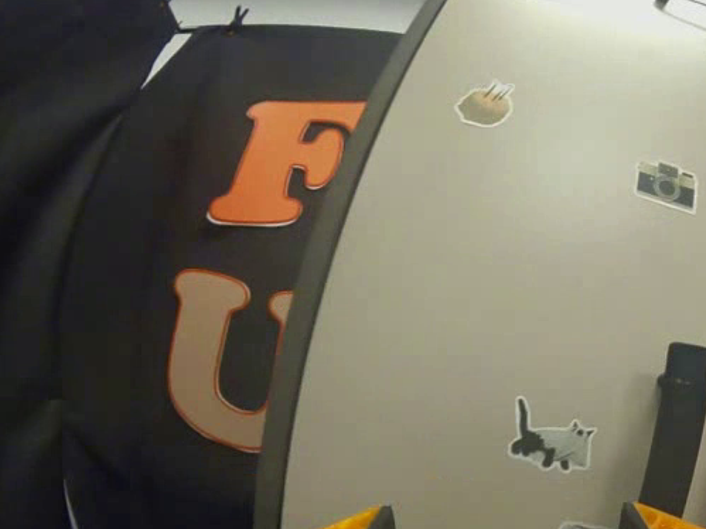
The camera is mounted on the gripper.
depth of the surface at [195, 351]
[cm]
Around 75 cm.

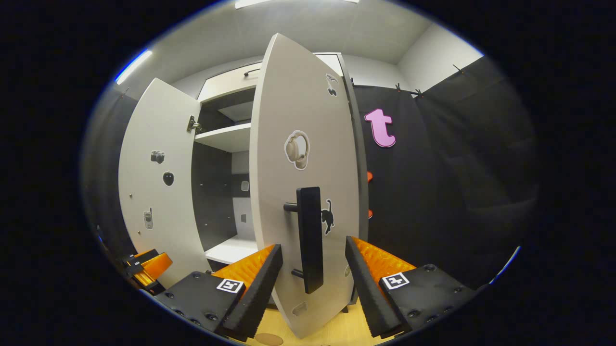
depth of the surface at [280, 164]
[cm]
Around 15 cm.

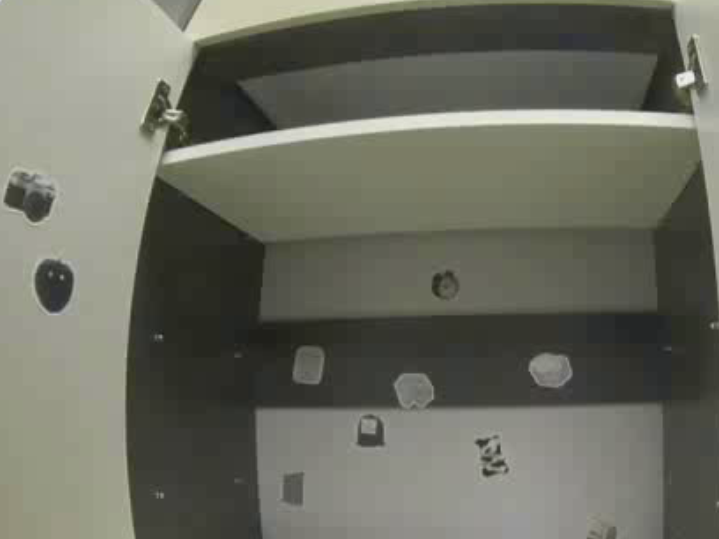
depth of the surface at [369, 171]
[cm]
Around 54 cm.

